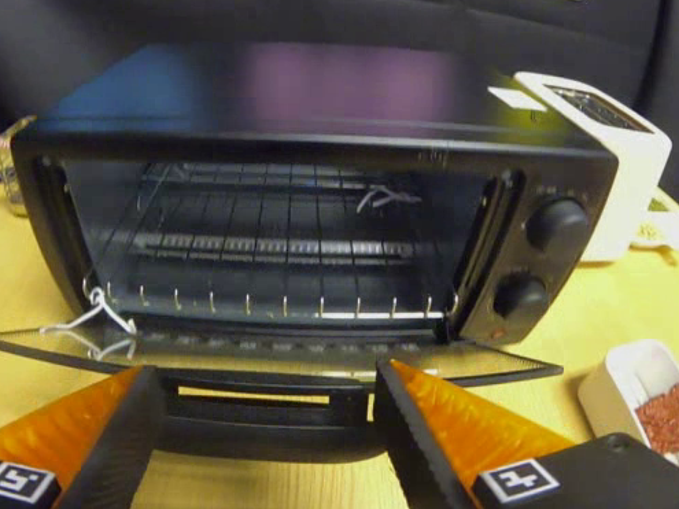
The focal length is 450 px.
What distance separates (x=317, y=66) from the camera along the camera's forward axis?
0.291 meters

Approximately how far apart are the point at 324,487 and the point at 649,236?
1.516 ft

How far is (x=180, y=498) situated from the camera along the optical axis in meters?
0.219

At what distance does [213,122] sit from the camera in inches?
7.75

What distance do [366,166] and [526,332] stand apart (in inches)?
7.95

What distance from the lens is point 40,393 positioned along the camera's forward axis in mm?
257

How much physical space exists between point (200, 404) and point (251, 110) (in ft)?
0.521

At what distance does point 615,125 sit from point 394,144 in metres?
0.300

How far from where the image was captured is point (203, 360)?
0.301 meters

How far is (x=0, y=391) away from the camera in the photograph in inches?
9.79

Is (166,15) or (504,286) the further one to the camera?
(166,15)

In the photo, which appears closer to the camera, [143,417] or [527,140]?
[143,417]

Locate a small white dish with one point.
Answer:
(628, 379)

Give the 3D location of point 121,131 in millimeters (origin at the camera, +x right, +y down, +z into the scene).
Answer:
(-101, -64, 184)

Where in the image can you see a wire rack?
(269, 265)

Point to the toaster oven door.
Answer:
(258, 356)

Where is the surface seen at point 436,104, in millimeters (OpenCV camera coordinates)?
(58, -95, 239)

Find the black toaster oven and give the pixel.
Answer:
[312,209]

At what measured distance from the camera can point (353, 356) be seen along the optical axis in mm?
314

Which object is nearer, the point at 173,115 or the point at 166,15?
the point at 173,115

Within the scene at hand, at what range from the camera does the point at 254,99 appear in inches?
8.87

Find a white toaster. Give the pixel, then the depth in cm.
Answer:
(631, 170), 35.1 cm
